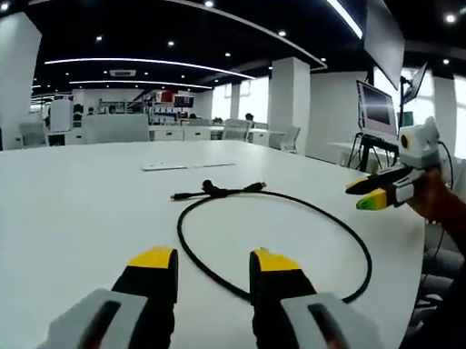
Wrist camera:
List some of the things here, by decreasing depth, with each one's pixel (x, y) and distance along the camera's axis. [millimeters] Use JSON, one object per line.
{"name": "white pillar", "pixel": [236, 87], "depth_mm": 6201}
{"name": "computer monitor", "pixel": [180, 101], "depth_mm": 5386}
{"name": "office chair", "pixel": [194, 122], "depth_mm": 4438}
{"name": "white pillar", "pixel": [289, 84], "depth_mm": 4007}
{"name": "office chair", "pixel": [288, 144], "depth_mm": 3606}
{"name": "office chair", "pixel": [234, 129], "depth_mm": 2842}
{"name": "office chair", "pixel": [100, 128], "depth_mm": 1019}
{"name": "black cable", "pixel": [211, 192], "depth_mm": 372}

